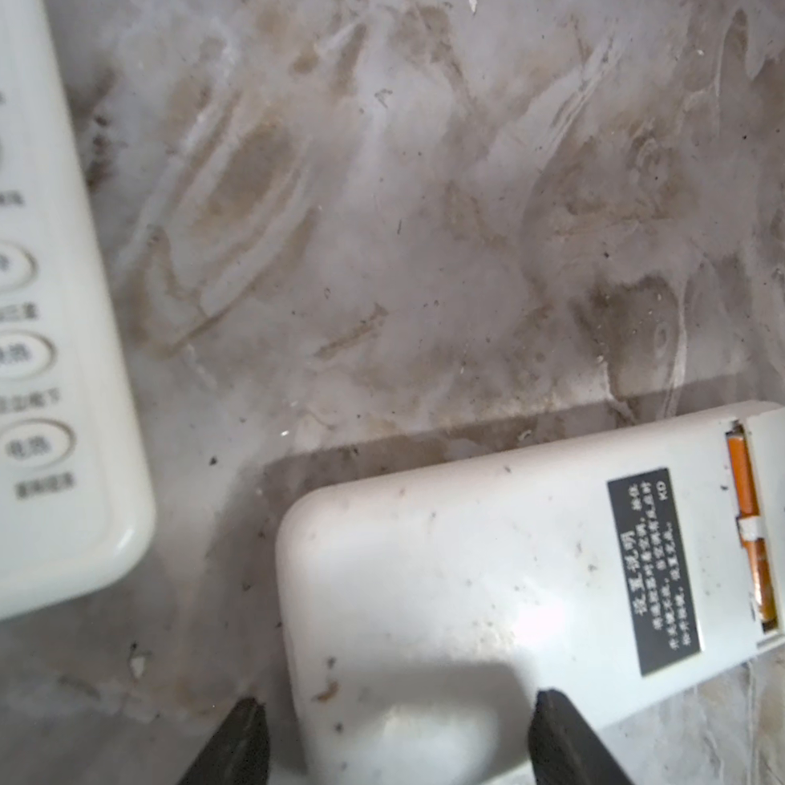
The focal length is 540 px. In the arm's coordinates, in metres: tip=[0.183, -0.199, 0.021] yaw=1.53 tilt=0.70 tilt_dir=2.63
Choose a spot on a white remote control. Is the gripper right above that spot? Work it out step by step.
White remote control: pixel (470, 582)
Going straight down, the gripper lands at: (393, 736)
Offset right in the image ≈ 0.013 m
Offset up in the image ≈ 0.025 m
Image right, in the arm's axes = (cos(yaw), sin(yaw)) = (cos(1.53), sin(1.53)) = (0.041, 0.999)
Image up, in the arm's axes = (-sin(yaw), cos(yaw)) = (-0.999, 0.041)
Move = offset right * image right + offset up * image up = 0.013 * (0.041, 0.999) + 0.025 * (-0.999, 0.041) = (-0.024, 0.014) m
Goal = tip + move = (0.183, -0.199) + (-0.024, 0.014) = (0.159, -0.185) m
Distance to move = sqrt((-0.024)^2 + 0.014^2) = 0.028 m
Lined up (within 0.02 m)? 0.028 >= 0.02, so no
